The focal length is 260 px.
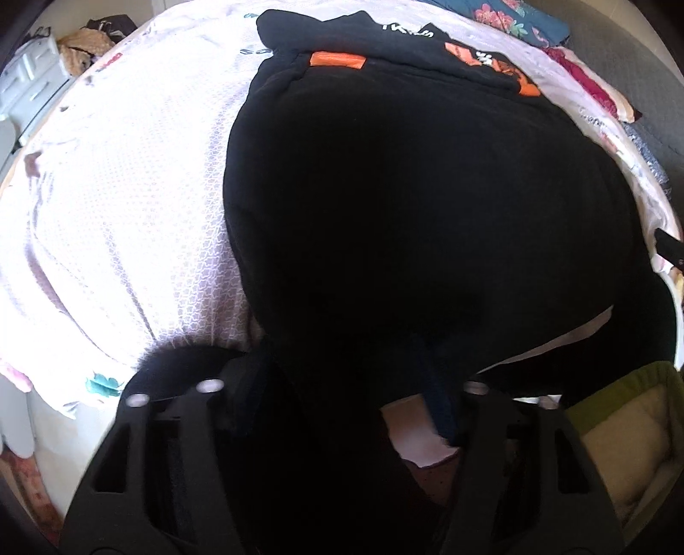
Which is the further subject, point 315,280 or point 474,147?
point 474,147

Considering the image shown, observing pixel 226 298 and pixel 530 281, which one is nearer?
pixel 226 298

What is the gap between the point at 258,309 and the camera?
9.9 centimetres

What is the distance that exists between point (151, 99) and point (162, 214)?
0.152 m

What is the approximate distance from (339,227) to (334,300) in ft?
0.102

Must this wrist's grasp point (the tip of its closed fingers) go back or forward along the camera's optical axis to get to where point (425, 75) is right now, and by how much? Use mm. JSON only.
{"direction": "forward", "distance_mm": 50}

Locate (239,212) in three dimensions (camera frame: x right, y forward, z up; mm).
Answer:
(-42, 102, 25)

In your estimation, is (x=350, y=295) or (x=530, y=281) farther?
(x=530, y=281)

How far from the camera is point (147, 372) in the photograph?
99 millimetres

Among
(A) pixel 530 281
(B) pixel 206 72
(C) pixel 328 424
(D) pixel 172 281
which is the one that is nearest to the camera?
(C) pixel 328 424

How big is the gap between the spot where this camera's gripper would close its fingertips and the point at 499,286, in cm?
9.4

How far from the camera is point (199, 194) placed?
4.78 inches

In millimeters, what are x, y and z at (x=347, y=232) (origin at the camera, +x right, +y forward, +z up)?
(2, 112, 17)

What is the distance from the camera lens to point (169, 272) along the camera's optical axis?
113mm

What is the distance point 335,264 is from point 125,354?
126 mm

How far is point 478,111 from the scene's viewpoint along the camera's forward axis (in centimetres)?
16.6

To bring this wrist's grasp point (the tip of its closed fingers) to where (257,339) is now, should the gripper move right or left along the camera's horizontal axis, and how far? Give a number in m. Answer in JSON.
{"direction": "left", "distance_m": 0.039}

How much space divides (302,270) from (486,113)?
0.657ft

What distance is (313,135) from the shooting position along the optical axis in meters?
0.120

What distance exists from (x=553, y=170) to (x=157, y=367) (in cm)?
30.3

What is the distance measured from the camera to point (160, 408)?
61mm

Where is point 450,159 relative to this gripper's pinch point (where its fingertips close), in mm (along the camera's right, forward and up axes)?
(64, 5, 101)

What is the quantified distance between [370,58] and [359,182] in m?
0.167

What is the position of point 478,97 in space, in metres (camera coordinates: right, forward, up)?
(0.126, 0.179, 0.161)

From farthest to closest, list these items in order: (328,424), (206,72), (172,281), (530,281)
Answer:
(206,72), (530,281), (172,281), (328,424)

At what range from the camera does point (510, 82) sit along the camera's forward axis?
205 millimetres

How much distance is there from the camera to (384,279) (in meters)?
0.114
